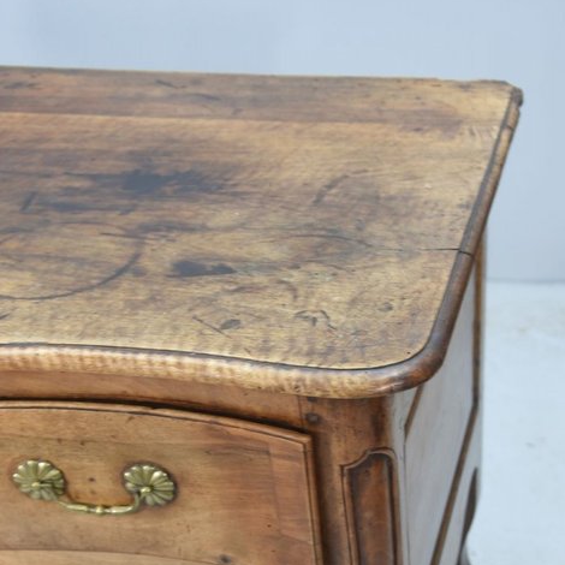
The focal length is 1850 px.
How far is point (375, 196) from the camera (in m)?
1.745
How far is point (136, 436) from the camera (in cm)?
160.4
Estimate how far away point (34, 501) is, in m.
1.677
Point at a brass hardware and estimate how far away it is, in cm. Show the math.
Pixel: (132, 477)
Endpoints: (12, 480), (176, 492)
Span in pixels = sqrt((176 - 12)^2 + (492 - 480)^2) = 164 px
Real span: about 14.5 cm
Distance = focal length * real span / span in pixels = 1850 * 14.5 / 164 = 163.6 cm
